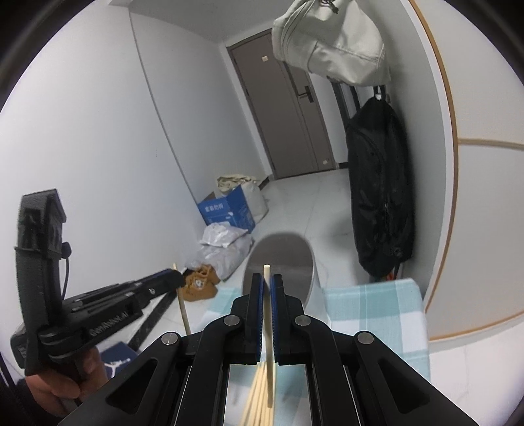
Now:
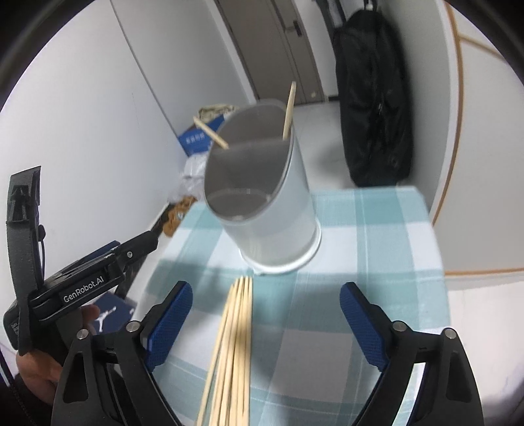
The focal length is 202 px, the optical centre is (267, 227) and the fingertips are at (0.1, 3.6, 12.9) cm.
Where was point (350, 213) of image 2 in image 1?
[355, 308]
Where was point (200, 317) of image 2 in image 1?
[232, 387]
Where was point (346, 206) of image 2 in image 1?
[352, 301]
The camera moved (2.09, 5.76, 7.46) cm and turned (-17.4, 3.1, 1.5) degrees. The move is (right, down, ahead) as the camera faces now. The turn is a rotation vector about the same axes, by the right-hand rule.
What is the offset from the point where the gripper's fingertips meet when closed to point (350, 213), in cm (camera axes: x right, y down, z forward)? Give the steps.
In image 1: (355, 308)
Lens distortion: too large to triangulate
Depth by eye: about 27.3 cm
Right of the camera: about 11.9 cm
Down from the camera: about -2.0 cm
From the fingertips = (right, down, depth) - fingertips = (11.9, -2.0, 27.3) - (0.1, 3.6, 12.9) = (11.8, -5.6, 14.4) cm
Between the fingers? no
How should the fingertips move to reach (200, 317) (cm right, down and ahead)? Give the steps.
In image 1: (232, 387)
Lens distortion: large, but it has little effect on this depth
Without the rotation = (232, 387) rotated by (17.4, -3.1, -1.5) degrees = (230, 306)
Shift in x = 230 - 200 = 30 px
Pixels from centre = 230 - 267 = -37 px
Depth = (focal length * move right - pixels from centre * move ahead) / shift = (202 * 2.09 - (-37) * 7.46) / 30 = (422.18 - (-276.02)) / 30 = 698.2 / 30 = 23.3 cm
Right of the camera: about -8.7 cm
Down from the camera: about 11.7 cm
From the fingertips = (right, down, depth) - fingertips = (-8.7, 11.7, 23.3) - (0.1, 3.6, 12.9) = (-8.8, 8.1, 10.4) cm
Between the fingers? no
